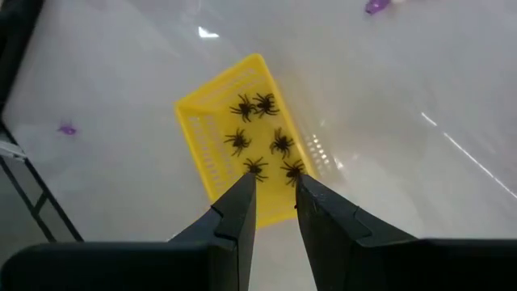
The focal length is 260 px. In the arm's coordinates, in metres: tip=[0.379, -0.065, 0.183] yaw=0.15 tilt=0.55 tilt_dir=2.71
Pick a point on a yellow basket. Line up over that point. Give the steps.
Yellow basket: at (208, 121)
Going straight down, the gripper lands at: (347, 151)
Offset right in the picture ≈ -0.154 m
Offset up in the picture ≈ 0.031 m
Picture right, in the arm's axes = (cos(yaw), sin(yaw)) = (cos(0.15), sin(0.15)) = (0.989, 0.149)
Picture up, in the arm's axes = (-sin(yaw), cos(yaw)) = (-0.149, 0.989)
Move = offset right × picture right + offset up × picture up = -0.154 × (0.989, 0.149) + 0.031 × (-0.149, 0.989) = (-0.157, 0.008) m
Target = tip + move = (0.379, -0.065) + (-0.157, 0.008) = (0.222, -0.057) m
Distance to move = √((-0.157)² + 0.008²) = 0.157 m
Lined up before moving (within 0.02 m)? 0.157 ≥ 0.02, so no
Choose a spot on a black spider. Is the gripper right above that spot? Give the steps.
Black spider: at (241, 144)
Going straight down, the gripper lands at: (347, 151)
Offset right in the picture ≈ -0.120 m
Offset up in the picture ≈ 0.005 m
Picture right, in the arm's axes = (cos(yaw), sin(yaw)) = (cos(0.15), sin(0.15)) = (0.989, 0.149)
Picture up, in the arm's axes = (-sin(yaw), cos(yaw)) = (-0.149, 0.989)
Move = offset right × picture right + offset up × picture up = -0.120 × (0.989, 0.149) + 0.005 × (-0.149, 0.989) = (-0.119, -0.013) m
Target = tip + move = (0.379, -0.065) + (-0.119, -0.013) = (0.260, -0.078) m
Distance to move = √((-0.119)² + (-0.013)²) = 0.120 m
Lined up (within 0.02 m)? 0.120 ≥ 0.02, so no
